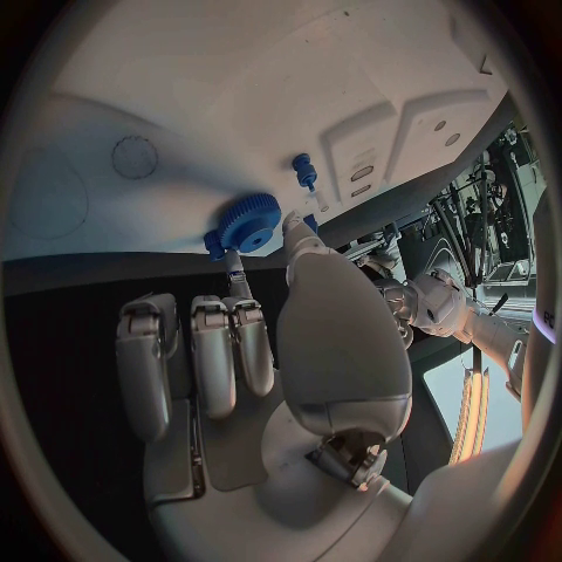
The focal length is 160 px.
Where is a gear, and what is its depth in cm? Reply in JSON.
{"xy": [249, 220], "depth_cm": 12.4}
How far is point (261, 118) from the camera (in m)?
0.061
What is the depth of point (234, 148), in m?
0.072
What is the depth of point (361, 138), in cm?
7.8
